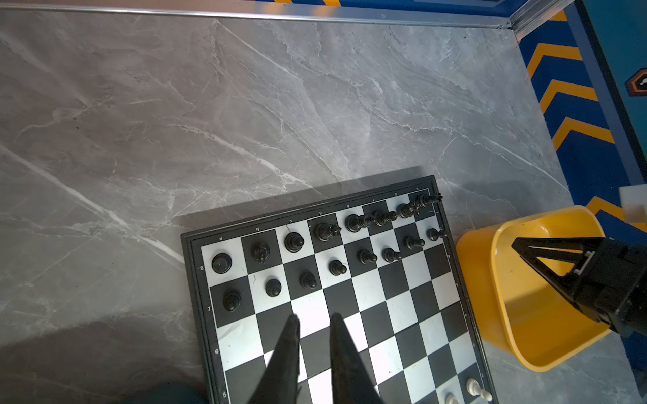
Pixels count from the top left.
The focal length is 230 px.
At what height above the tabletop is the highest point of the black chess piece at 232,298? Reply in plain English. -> Its top is 4.3 cm up.
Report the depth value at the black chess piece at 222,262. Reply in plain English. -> About 20.3 cm.
